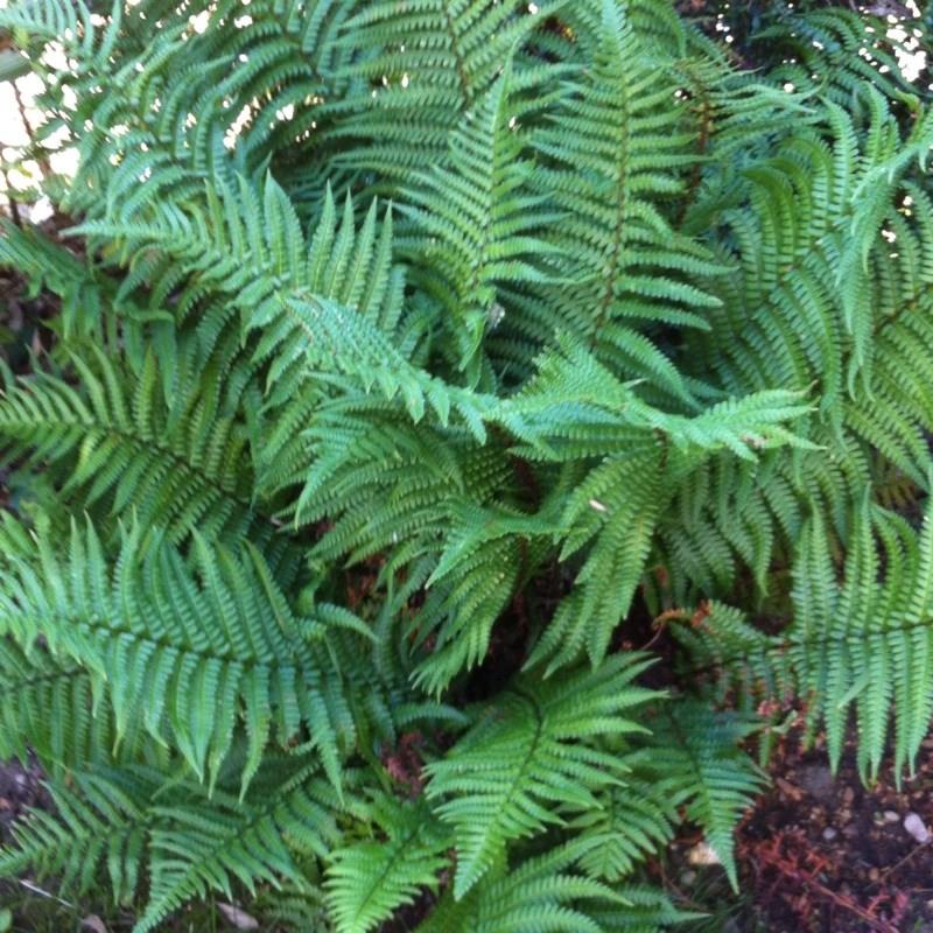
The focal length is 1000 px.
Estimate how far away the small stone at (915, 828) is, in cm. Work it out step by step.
Edges: (908, 813), (927, 843)
Actual size ≈ 8.3 cm
Size in the image = √((927 - 908)² + (843 - 813)²) = 36 px
Depth = focal length · actual size / size in the image = 1000 · 8.3 / 36 = 230.6 cm
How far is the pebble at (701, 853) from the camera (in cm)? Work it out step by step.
Edges: (687, 856), (718, 857)
Actual size ≈ 7.4 cm
Size in the image = √((718 - 687)² + (857 - 856)²) = 31 px
Depth = focal length · actual size / size in the image = 1000 · 7.4 / 31 = 238.7 cm
